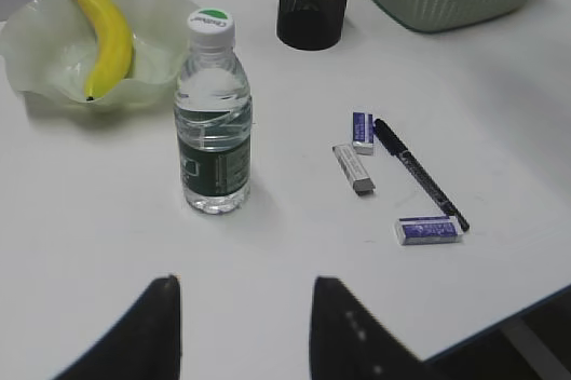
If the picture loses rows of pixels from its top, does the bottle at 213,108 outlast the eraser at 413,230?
no
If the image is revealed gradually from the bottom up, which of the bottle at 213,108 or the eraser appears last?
the bottle
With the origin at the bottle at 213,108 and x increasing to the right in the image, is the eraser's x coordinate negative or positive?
positive
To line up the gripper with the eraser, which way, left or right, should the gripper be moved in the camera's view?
right
